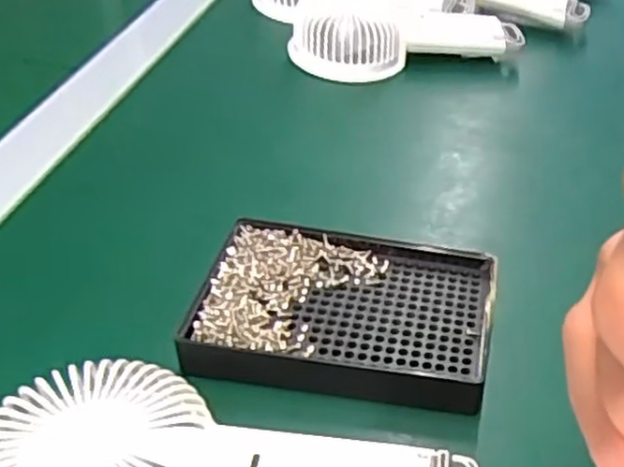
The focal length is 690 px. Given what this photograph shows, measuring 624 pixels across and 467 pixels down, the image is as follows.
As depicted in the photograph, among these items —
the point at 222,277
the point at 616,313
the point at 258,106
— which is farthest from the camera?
the point at 258,106

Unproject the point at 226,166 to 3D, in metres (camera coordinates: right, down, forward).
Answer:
(-0.050, -0.042, 0.476)

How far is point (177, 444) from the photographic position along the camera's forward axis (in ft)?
0.866

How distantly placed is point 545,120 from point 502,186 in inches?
3.98

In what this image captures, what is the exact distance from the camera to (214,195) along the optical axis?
0.470 metres

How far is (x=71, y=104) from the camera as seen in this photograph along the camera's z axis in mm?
524

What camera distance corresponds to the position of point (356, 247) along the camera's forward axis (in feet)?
1.221

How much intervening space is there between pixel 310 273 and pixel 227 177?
0.445ft

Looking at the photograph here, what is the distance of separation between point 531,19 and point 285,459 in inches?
19.03

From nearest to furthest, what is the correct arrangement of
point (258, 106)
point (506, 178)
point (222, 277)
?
point (222, 277) < point (506, 178) < point (258, 106)

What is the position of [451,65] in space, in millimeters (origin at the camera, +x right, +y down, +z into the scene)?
(115, -137, 568)

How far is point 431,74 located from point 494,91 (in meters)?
0.052

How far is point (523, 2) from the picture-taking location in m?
0.609

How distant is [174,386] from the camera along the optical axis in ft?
0.931

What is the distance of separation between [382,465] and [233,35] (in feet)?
1.346

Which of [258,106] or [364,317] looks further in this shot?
[258,106]

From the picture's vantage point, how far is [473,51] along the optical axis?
0.562 m

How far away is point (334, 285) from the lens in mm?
355

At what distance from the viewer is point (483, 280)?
35.5 cm

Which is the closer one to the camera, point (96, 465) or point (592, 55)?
point (96, 465)

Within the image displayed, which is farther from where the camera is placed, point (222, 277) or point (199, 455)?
point (222, 277)

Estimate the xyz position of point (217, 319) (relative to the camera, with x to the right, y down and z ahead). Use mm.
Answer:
(-40, 40, 333)

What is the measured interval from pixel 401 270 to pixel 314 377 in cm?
8.0
